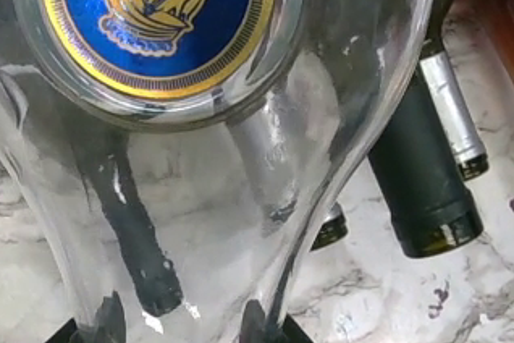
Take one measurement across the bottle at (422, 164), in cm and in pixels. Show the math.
Real span ≈ 2.7 cm
Opposite edges: (378, 183), (451, 153)
Span in pixels = √((451 − 378)² + (183 − 153)²) = 79 px
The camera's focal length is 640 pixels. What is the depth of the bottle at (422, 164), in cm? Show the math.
Distance = focal length × real span ÷ span in pixels = 640 × 2.7 ÷ 79 = 21.9 cm
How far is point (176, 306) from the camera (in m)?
0.110
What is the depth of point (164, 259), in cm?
10.5
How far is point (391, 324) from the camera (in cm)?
37.7
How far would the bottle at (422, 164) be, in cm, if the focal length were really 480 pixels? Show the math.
Distance = focal length × real span ÷ span in pixels = 480 × 2.7 ÷ 79 = 16.4 cm
